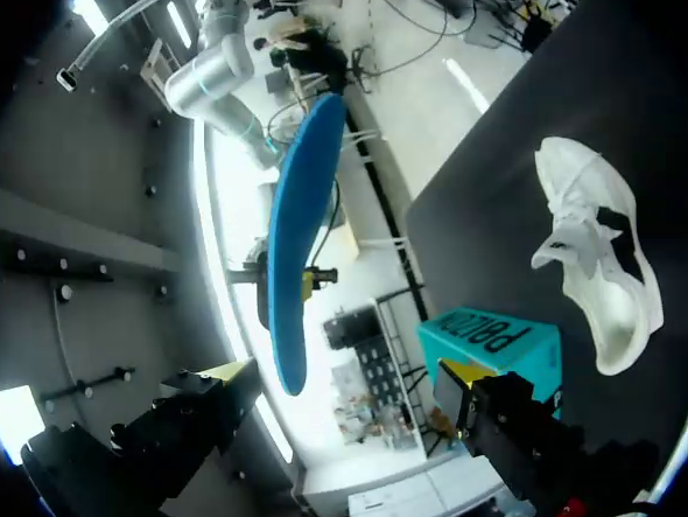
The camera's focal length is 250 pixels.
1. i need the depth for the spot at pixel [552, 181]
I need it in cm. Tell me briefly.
The distance from the camera to the spot at pixel [552, 181] is 20.2 cm.
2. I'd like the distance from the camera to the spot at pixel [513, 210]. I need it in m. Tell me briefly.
The spot at pixel [513, 210] appears at a camera distance of 0.360 m.
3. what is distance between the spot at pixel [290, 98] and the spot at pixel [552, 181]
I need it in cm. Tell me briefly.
The spot at pixel [290, 98] and the spot at pixel [552, 181] are 431.6 cm apart.
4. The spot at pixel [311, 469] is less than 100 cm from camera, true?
No
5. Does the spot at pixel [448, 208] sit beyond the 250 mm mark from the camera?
Yes
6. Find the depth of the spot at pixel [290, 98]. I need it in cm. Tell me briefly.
Relative to the camera, the spot at pixel [290, 98] sits at a depth of 344.8 cm.
